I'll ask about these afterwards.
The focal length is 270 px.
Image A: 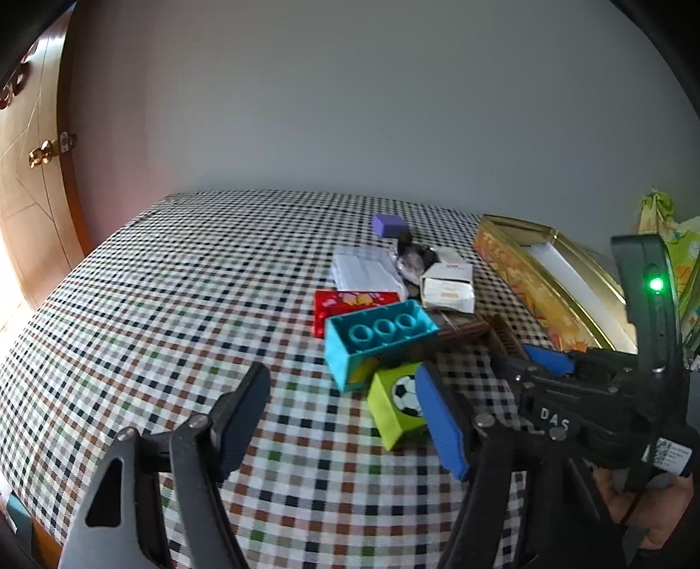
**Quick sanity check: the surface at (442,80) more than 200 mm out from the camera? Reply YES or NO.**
YES

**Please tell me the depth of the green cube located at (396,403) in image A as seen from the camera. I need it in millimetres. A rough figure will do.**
approx. 137 mm

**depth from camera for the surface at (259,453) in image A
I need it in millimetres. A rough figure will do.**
approx. 131 mm

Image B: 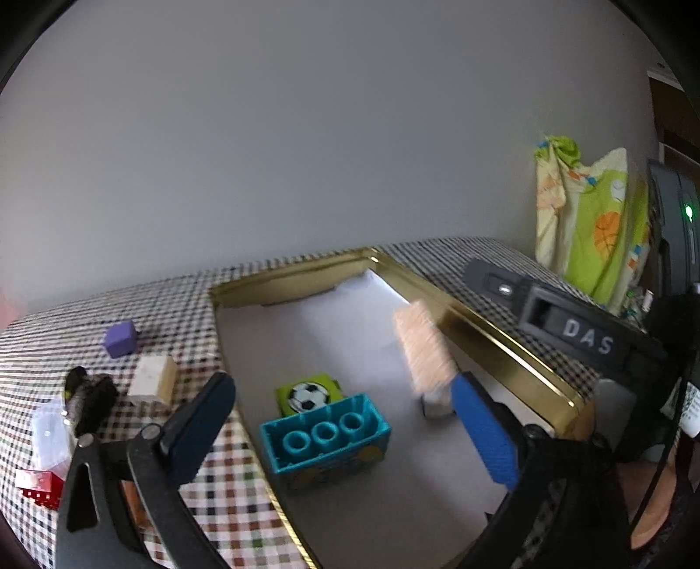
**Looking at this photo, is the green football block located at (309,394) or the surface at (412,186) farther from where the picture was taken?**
the surface at (412,186)

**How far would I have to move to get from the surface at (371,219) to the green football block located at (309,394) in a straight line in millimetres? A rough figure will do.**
approx. 364 mm

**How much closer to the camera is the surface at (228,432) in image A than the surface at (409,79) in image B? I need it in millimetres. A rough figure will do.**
258 mm

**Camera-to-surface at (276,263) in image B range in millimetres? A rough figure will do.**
approx. 421 mm

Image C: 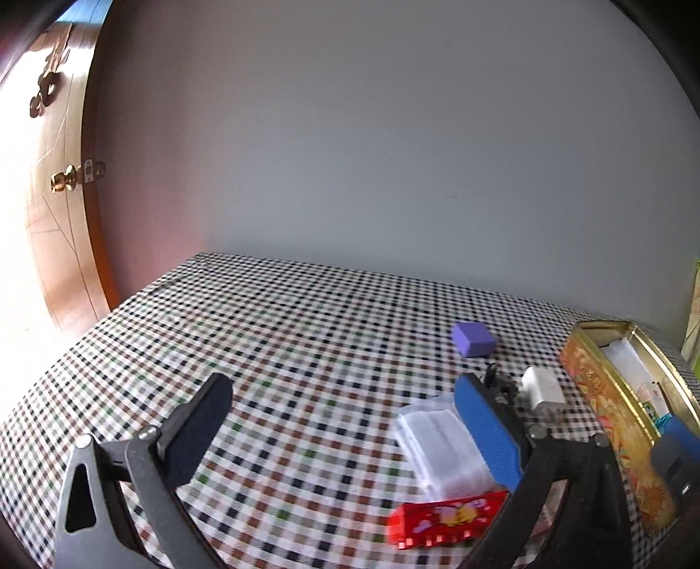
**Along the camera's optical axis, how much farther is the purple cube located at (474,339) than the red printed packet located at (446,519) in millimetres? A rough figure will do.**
approx. 160 mm

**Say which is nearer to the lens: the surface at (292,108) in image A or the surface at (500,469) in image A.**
the surface at (500,469) in image A

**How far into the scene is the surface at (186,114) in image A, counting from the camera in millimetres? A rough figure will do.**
approx. 393 mm

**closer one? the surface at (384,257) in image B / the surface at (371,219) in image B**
the surface at (384,257) in image B

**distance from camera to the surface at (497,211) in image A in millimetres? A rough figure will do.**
approx. 500 mm

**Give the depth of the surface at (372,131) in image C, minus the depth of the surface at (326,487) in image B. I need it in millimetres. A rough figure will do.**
204 mm

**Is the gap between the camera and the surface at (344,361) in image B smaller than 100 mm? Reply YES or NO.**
NO

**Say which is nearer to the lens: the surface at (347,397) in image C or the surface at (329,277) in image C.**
the surface at (347,397) in image C

